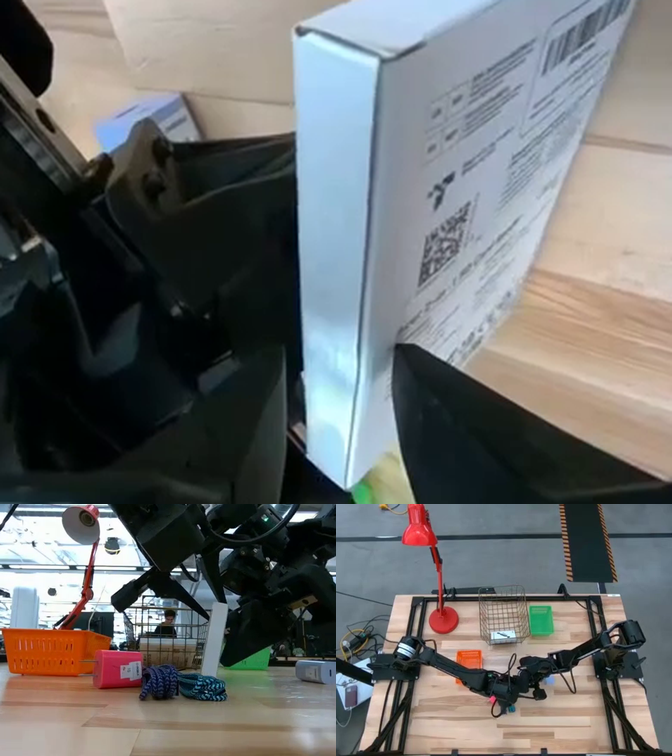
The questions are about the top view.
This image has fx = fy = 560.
**Question:** What is the vertical displacement of the flat white box at (462, 216) from the gripper axis in the gripper frame? No need to be exact.
**Answer:** 0.03 meters up relative to the gripper axis.

**Question:** From this vantage point, how far off is the flat white box at (462, 216)? No need to be exact.
**Answer:** About 0.10 meters.

**Question:** Is the tool tip left of the flat white box at (462, 216)? True or false?
**Answer:** True.

